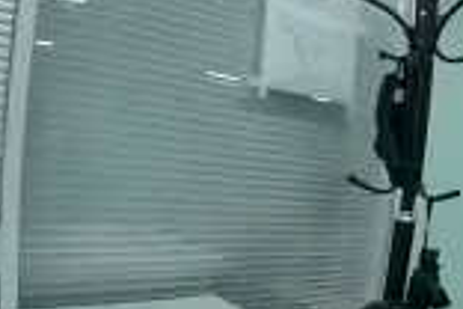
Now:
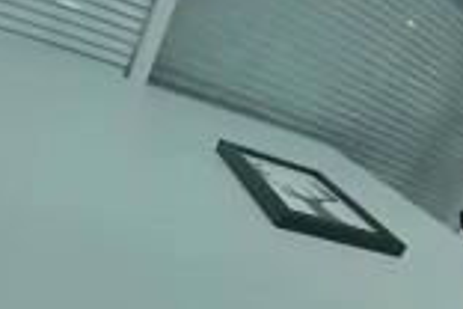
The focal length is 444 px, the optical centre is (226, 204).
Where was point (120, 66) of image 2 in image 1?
out of view
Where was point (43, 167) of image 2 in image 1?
out of view
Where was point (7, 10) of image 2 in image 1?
out of view
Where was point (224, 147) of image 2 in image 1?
out of view
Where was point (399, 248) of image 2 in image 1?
out of view
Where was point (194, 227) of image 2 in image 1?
out of view
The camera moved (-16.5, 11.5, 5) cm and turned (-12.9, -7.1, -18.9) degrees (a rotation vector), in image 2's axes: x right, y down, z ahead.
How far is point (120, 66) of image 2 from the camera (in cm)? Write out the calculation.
Match in image 1: out of view, so can't triangulate
Estimated depth ≈ 78.5 cm
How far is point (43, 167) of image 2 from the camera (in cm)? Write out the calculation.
Match in image 1: out of view, so can't triangulate
Estimated depth ≈ 30.3 cm
